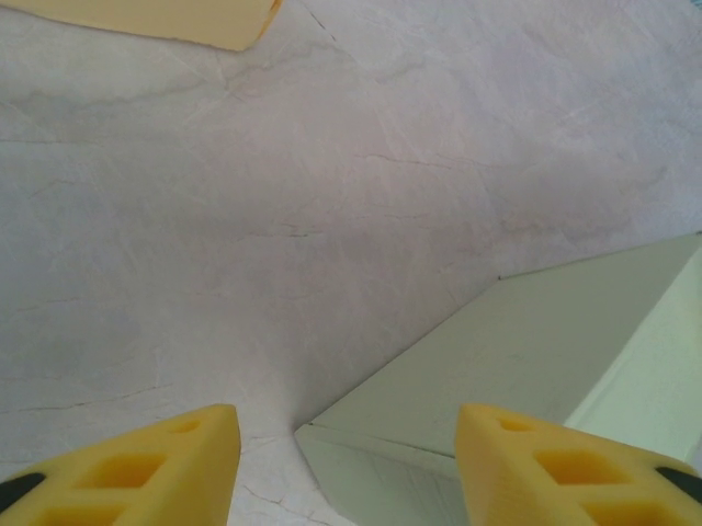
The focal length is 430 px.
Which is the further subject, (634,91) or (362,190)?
(634,91)

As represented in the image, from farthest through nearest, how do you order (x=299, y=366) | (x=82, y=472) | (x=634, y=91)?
(x=634, y=91) > (x=299, y=366) > (x=82, y=472)

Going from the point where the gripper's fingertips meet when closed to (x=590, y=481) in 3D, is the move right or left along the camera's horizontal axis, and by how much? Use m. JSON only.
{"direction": "right", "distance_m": 0.039}

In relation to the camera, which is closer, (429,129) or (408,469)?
(408,469)

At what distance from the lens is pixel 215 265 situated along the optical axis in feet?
0.558

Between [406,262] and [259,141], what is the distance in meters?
0.091

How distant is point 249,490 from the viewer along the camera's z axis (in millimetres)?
160

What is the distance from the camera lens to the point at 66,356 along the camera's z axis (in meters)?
0.140

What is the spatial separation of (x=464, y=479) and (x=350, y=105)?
18.2cm

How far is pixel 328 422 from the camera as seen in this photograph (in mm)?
168

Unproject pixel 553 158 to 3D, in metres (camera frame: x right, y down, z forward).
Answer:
(0.146, -0.075, 0.300)

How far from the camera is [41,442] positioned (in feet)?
0.436

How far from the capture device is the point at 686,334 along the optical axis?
0.493 ft

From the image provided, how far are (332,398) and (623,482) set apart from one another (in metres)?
0.134

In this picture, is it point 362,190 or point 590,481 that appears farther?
point 362,190

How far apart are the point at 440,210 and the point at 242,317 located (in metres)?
0.124

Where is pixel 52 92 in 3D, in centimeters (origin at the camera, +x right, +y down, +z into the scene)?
(-10.5, -6.2, 15.3)

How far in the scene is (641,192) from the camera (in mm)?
356

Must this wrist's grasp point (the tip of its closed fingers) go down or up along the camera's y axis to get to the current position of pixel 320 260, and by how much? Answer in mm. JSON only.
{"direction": "up", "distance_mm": 37}

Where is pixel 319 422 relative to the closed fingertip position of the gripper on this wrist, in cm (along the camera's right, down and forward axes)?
(-1.1, 2.8, 7.9)

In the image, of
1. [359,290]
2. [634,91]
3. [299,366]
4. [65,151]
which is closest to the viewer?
[65,151]

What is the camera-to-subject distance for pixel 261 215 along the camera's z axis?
18.4 cm

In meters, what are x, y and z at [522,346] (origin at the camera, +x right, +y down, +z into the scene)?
(0.064, 0.030, 0.155)

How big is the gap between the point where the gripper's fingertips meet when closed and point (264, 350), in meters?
0.088

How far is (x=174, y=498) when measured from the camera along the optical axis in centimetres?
6.1

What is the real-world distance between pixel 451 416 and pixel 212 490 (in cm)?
7.8

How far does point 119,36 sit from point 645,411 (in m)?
0.229
